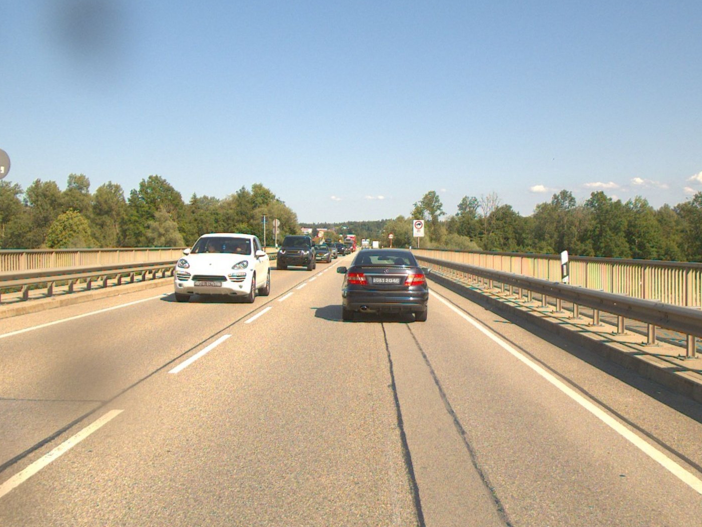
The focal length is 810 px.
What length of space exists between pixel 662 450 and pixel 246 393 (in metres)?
3.92

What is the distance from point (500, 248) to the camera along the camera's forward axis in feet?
98.6

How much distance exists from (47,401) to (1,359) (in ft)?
9.68

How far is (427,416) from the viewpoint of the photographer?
7095 millimetres

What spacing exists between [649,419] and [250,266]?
560 inches

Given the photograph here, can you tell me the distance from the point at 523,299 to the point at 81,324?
32.6ft

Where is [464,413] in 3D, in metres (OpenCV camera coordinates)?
(1.03, 1.29, 7.31)

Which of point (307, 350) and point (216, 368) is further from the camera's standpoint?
point (307, 350)

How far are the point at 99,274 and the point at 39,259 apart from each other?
151cm

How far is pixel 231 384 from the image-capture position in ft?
28.1

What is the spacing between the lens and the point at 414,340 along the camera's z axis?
1243 centimetres

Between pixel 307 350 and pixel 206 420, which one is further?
pixel 307 350

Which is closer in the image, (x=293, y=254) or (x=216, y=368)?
(x=216, y=368)

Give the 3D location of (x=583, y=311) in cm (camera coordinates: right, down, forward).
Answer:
(451, 88, 1556)

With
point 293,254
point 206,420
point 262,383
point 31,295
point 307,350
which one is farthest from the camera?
point 293,254

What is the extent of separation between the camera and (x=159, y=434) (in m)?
6.38

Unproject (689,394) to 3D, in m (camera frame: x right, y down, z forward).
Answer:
(3.45, 1.27, 8.13)

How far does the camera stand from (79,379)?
8.83 meters

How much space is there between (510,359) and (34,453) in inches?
248

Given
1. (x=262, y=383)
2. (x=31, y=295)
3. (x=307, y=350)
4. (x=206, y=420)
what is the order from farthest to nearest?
(x=31, y=295)
(x=307, y=350)
(x=262, y=383)
(x=206, y=420)

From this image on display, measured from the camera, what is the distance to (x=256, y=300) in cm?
2050

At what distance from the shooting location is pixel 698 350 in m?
9.64

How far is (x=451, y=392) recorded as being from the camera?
812 centimetres
